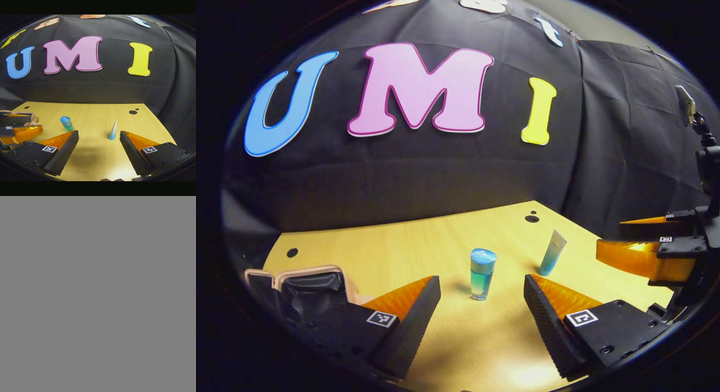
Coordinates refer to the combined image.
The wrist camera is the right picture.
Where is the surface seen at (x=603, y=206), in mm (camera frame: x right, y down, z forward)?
(690, 53, 640)

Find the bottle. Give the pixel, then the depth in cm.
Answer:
(482,273), 24.7 cm

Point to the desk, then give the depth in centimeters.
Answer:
[460,239], 50.2 centimeters

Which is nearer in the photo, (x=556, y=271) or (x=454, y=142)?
(x=556, y=271)

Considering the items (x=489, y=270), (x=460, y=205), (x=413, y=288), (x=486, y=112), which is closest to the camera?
(x=413, y=288)

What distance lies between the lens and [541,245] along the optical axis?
45.9cm

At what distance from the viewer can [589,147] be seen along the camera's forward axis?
0.64 meters

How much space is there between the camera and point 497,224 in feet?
1.91

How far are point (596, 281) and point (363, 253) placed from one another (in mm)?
619

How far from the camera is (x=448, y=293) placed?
1.044 ft

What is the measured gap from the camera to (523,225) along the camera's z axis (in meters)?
0.57

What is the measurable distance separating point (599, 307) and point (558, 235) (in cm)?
27.0

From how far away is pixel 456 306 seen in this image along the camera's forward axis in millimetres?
283

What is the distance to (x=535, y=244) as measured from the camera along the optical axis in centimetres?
46.9

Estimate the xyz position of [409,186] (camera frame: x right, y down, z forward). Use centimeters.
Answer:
(-14.2, -3.0, 50.5)

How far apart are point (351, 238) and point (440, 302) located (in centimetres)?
35.9

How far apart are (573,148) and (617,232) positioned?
522 mm

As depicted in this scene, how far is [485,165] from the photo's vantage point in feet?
1.80
